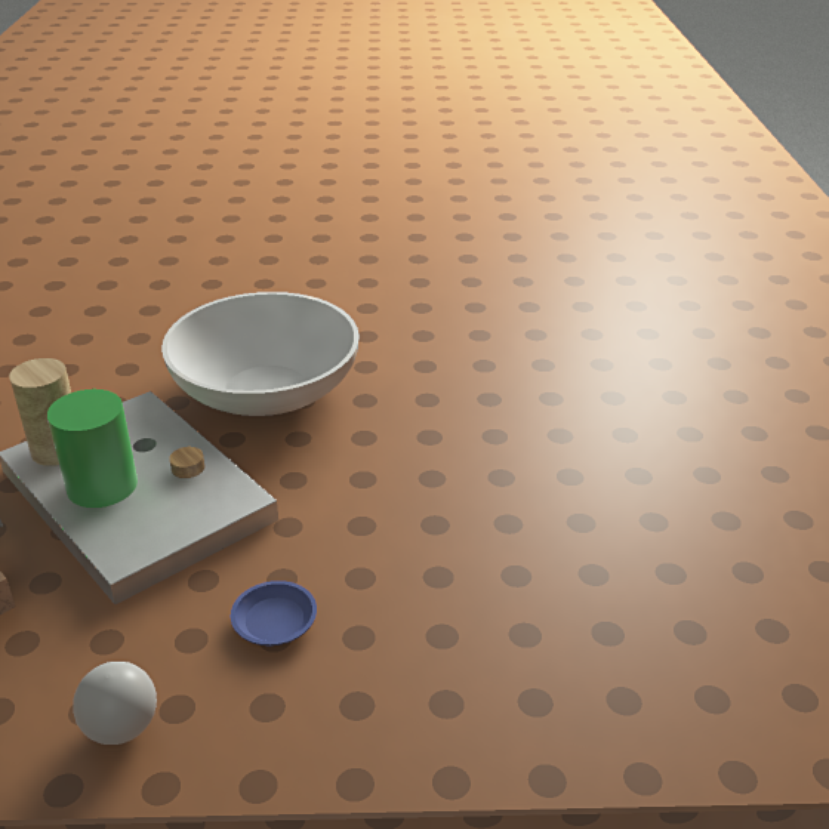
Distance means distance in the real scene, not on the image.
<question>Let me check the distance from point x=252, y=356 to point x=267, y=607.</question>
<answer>approximately 286mm</answer>
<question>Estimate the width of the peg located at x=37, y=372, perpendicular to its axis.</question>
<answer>approximately 37mm</answer>
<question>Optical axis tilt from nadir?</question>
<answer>approximately 55 degrees</answer>
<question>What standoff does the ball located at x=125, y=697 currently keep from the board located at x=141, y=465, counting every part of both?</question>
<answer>approximately 74mm</answer>
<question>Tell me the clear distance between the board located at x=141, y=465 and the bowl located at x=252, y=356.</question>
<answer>approximately 17mm</answer>
